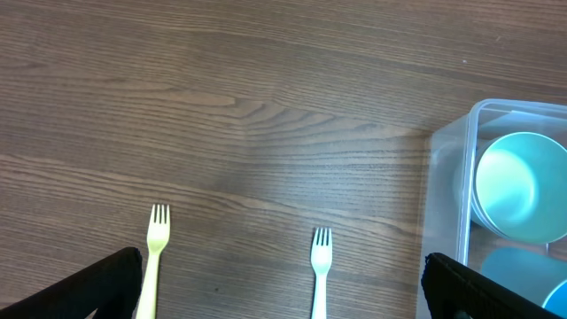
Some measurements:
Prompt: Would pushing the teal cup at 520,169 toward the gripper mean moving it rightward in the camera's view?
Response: no

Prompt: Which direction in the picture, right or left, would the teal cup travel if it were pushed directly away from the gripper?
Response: right

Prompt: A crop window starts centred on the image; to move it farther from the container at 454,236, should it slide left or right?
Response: left

